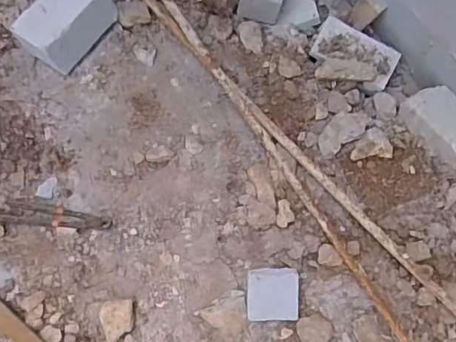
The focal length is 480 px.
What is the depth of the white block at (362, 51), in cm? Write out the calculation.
Edges: (317, 34), (391, 75)
Real size ≈ 20.2 cm
Size in pixels = √((391 − 317)² + (75 − 34)²) = 85 px
Depth = focal length × real size ÷ size in pixels = 480 × 20.2 ÷ 85 = 114.1 cm
